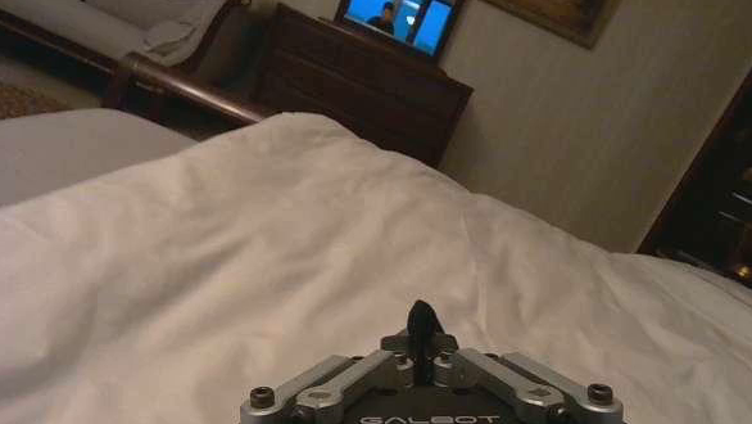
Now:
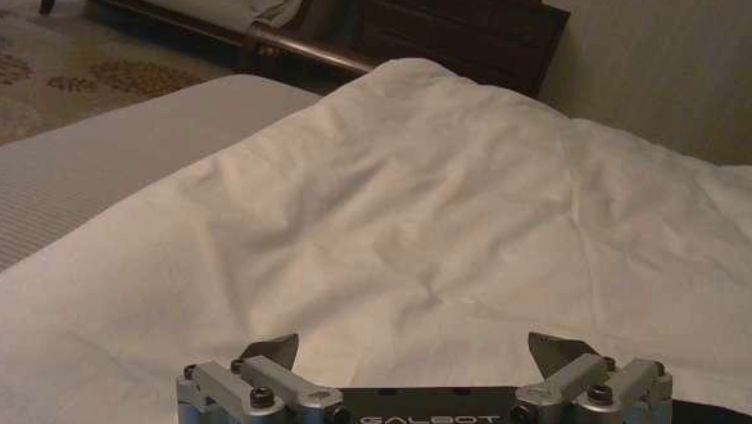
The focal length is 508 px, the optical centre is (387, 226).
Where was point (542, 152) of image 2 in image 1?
[444, 233]
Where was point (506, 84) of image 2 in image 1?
[410, 152]
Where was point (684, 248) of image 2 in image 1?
[600, 362]
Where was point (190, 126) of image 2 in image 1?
[9, 166]
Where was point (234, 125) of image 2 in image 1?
[75, 169]
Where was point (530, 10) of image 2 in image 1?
[436, 82]
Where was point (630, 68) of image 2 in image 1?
[526, 147]
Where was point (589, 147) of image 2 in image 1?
[493, 228]
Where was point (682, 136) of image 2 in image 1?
[569, 215]
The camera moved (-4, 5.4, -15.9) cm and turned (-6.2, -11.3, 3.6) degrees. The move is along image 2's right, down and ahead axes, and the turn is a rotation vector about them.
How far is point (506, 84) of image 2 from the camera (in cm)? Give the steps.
Same point in image 1: (410, 152)
Lens distortion: small
Without the rotation = (410, 152) rotated by (6.2, 11.3, -3.6) degrees = (508, 87)
Disparity in y = 87 - 84 = 3 px, too small to triangulate
Depth ≈ 289.4 cm
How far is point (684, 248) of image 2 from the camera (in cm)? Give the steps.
Same point in image 1: (600, 362)
Lens distortion: small
Without the rotation = (600, 362) rotated by (6.2, 11.3, -3.6) degrees = (731, 298)
Disparity in y = 298 - 248 = 50 px
Pixels from centre = 298 - 226 = 72 px
Depth = (focal length × move down - pixels from centre × move ahead) / disparity = (508 × 5.4 - 72 × (-15.9)) / 50 = (2743.2 - (-1144.8)) / 50 = 3888 / 50 = 77.8 cm
